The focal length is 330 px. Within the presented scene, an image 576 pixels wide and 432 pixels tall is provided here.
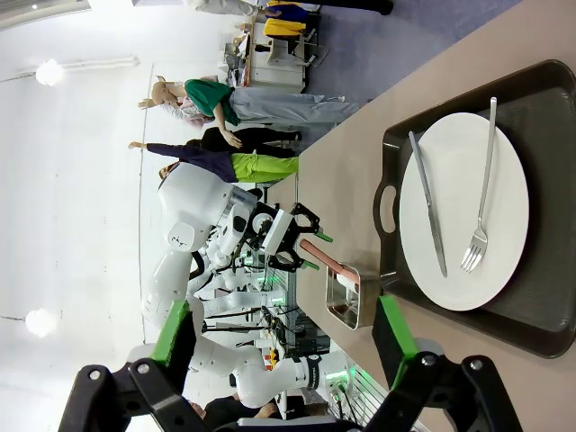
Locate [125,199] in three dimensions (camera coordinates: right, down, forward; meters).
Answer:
(-2.353, -0.311, 4.279)

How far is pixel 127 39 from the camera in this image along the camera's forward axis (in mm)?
3936

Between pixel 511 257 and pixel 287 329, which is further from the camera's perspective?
pixel 287 329

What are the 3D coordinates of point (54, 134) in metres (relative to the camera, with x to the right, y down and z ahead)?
(-3.560, -1.309, 3.917)

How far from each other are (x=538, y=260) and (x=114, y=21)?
5.220 meters

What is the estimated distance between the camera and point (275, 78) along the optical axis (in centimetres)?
395.5

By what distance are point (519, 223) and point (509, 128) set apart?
120 millimetres

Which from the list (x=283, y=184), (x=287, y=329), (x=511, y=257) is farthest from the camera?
(x=283, y=184)

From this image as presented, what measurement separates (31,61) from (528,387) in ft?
20.483

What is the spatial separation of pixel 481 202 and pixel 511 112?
0.386 feet

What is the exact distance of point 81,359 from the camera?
155.31 inches

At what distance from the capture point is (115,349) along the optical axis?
13.632ft

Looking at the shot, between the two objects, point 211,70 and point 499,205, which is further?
point 211,70

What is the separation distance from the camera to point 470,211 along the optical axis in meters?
0.376

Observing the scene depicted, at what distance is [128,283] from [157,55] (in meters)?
3.481

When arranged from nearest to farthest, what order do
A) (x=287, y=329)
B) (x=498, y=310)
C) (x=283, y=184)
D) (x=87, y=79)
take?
(x=498, y=310), (x=287, y=329), (x=283, y=184), (x=87, y=79)

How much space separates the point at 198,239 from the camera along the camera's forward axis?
609 millimetres

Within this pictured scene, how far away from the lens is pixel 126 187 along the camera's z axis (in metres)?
4.285

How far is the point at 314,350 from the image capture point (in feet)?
7.602

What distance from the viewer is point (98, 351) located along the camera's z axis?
4058mm

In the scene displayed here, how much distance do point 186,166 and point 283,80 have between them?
381.1cm

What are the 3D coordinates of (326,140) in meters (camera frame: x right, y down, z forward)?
(0.112, -0.244, 0.972)

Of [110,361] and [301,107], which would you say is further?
[110,361]
